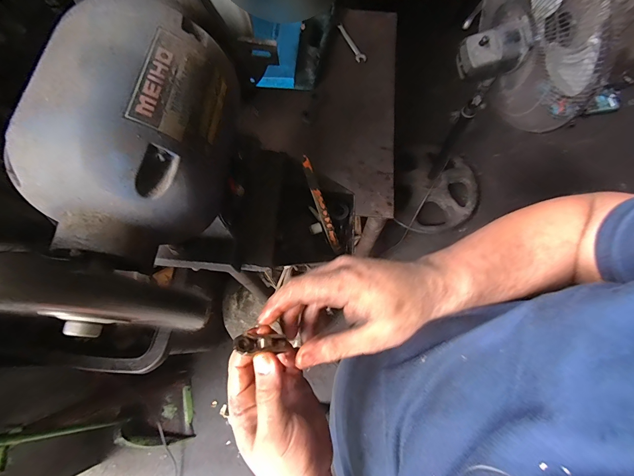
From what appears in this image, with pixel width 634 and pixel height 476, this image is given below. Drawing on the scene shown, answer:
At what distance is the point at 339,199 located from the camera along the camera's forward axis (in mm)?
448

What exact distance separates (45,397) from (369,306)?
1.206 m

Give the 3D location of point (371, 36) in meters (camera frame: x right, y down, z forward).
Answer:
(0.144, -0.537, 0.840)

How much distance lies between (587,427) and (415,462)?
0.413ft

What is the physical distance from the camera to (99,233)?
0.662 ft

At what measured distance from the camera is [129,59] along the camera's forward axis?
0.650ft

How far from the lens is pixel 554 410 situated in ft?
0.616

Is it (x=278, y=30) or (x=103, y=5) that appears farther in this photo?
(x=278, y=30)

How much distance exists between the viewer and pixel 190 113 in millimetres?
217

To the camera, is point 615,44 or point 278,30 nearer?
point 278,30

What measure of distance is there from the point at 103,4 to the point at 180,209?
0.147 meters

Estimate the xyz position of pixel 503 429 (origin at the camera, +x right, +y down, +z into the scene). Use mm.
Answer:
(123, 126, 209)

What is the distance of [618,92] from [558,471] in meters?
2.401

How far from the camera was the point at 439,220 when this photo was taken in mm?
1526

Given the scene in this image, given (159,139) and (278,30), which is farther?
(278,30)

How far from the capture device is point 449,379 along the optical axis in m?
0.266

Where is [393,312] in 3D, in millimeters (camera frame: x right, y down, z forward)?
(58, 56, 240)

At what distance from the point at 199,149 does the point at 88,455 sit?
1.539 m

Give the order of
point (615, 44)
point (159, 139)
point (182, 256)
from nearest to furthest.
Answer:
point (159, 139) → point (182, 256) → point (615, 44)

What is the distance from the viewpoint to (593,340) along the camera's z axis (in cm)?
19.4

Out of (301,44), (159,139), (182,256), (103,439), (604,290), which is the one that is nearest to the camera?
(159,139)

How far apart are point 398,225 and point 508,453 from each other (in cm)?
135.2

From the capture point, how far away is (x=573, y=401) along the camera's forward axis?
183mm
